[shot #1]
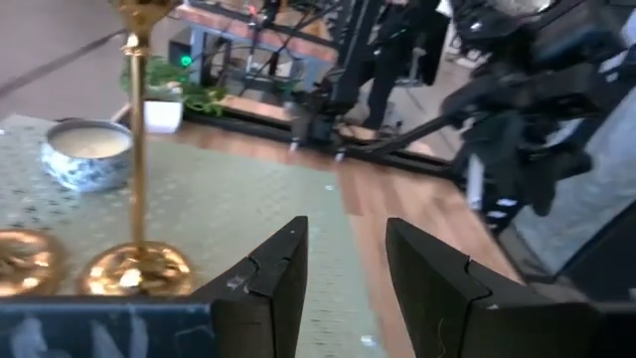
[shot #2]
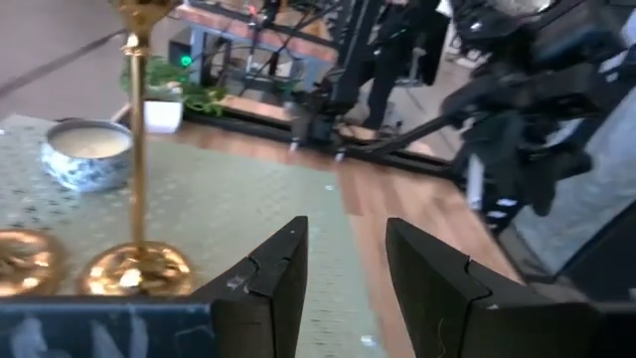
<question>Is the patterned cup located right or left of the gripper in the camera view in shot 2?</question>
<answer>left</answer>
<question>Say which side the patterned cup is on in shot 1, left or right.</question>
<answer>left</answer>
